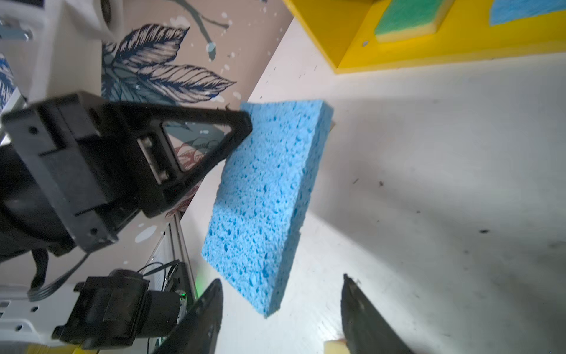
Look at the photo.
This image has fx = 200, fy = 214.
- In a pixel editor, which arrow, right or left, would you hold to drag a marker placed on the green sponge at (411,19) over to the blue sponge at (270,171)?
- Left.
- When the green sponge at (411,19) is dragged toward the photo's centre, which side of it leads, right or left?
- Left.
